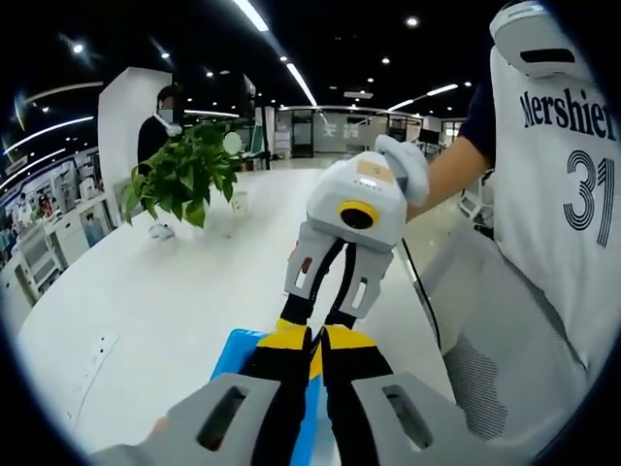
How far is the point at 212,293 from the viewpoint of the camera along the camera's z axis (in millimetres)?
369

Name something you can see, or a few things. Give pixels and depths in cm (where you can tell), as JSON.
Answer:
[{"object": "plant", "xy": [179, 175], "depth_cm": 40.2}, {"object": "person", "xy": [160, 127]}]

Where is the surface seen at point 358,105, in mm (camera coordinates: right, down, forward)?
(1355, -3890, 5186)

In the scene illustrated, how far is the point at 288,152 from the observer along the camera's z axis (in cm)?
588.6

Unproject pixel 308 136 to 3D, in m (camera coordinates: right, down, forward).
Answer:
(-0.167, -2.978, 5.724)

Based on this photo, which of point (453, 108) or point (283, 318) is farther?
point (453, 108)

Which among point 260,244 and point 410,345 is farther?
point 260,244

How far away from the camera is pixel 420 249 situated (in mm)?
1961

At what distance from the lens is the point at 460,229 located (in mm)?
316

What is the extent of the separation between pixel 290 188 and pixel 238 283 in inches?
29.94

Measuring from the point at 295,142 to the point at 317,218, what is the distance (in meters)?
6.346

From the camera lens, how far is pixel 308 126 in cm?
560.3

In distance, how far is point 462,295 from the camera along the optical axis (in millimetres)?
284

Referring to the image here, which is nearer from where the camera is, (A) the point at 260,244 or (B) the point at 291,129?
(A) the point at 260,244

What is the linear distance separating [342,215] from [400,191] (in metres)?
0.044

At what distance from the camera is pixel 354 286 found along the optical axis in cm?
16.1

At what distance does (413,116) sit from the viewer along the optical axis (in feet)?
16.601

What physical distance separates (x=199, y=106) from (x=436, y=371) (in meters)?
6.039
